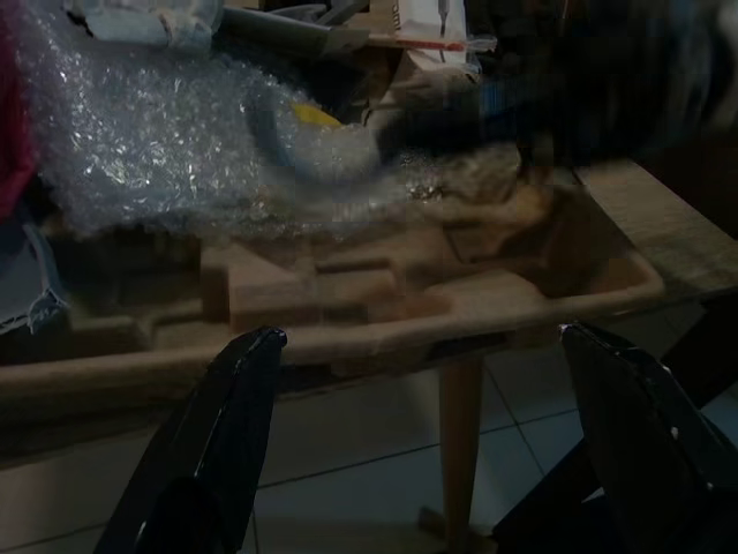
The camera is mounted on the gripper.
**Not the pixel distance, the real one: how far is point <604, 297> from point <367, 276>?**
Close to 12.0 cm.

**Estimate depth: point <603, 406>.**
The depth is 9.0 cm.

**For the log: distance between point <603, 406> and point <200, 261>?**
Straight line: 19.6 cm.

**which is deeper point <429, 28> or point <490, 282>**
Point <429, 28> is further away.

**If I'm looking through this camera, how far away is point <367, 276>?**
I'd say 24.7 cm.

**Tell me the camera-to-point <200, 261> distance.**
Looks like 23.2 cm.

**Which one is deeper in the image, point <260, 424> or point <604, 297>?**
point <604, 297>

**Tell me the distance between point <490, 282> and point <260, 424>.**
The distance is about 17.3 cm.

